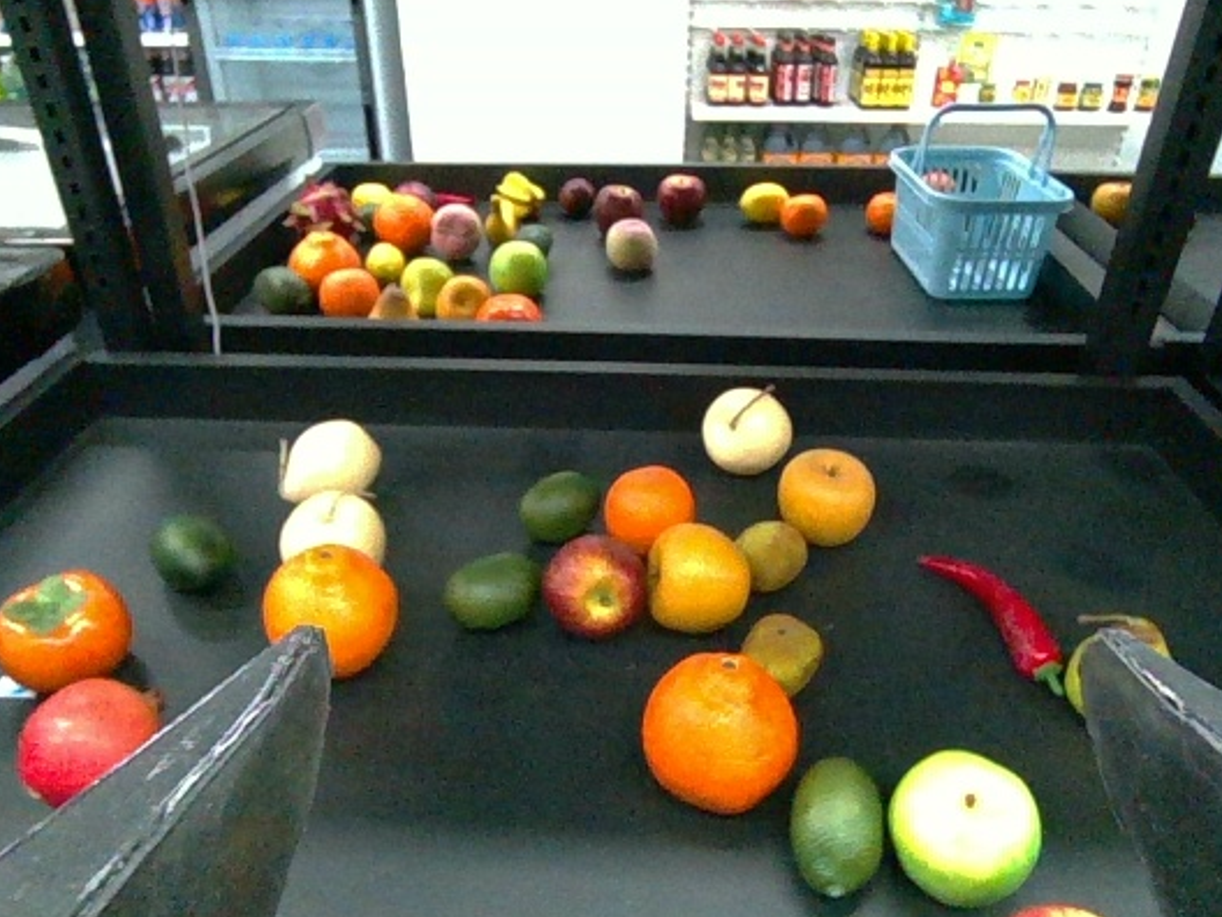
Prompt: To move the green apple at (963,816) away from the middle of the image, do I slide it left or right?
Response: right

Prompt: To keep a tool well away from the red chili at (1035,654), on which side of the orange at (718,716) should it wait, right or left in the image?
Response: left

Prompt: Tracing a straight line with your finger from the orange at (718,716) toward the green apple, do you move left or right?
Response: right

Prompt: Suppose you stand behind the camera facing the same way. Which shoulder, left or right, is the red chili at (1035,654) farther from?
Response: left

